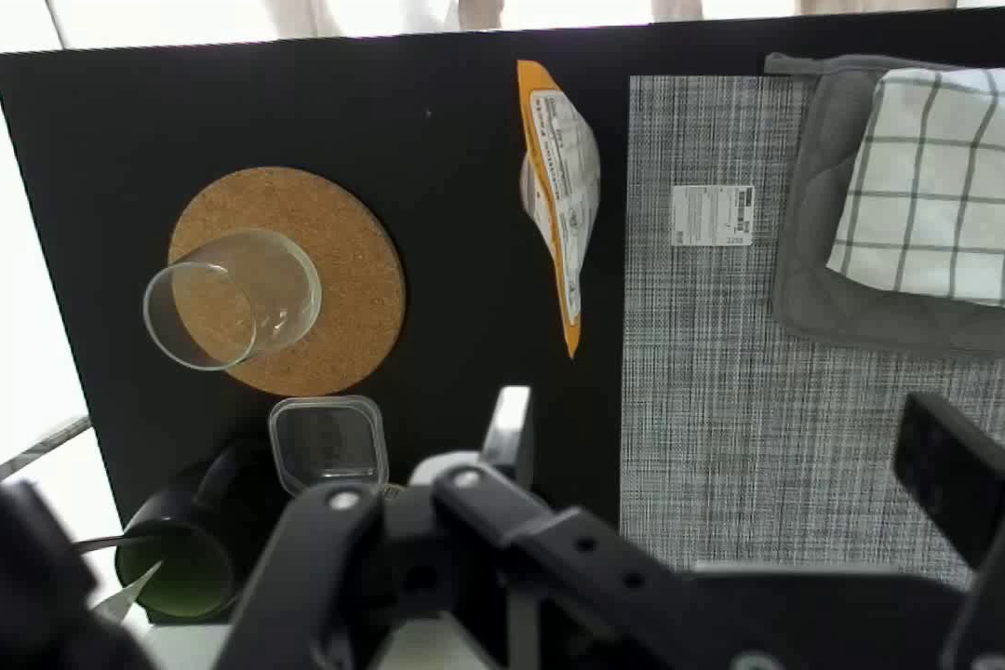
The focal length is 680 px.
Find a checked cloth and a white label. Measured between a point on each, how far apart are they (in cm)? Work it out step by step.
Checked cloth: at (997, 195), depth ≈ 46.8 cm
White label: at (714, 215), depth ≈ 51.0 cm
Offset in the image plane ≈ 18.6 cm
Depth offset = 51.0 - 46.8 = 4.2 cm
Total distance = sqrt(offset in the image plane^2 + depth offset^2) = sqrt(18.6^2 + 4.2^2) = 19.1 cm
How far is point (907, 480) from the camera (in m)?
0.15
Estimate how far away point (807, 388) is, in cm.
55.1
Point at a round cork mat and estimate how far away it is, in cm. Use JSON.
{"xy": [359, 278], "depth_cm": 52.7}
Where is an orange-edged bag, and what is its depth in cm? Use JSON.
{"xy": [568, 185], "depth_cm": 37.8}
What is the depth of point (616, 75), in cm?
48.2
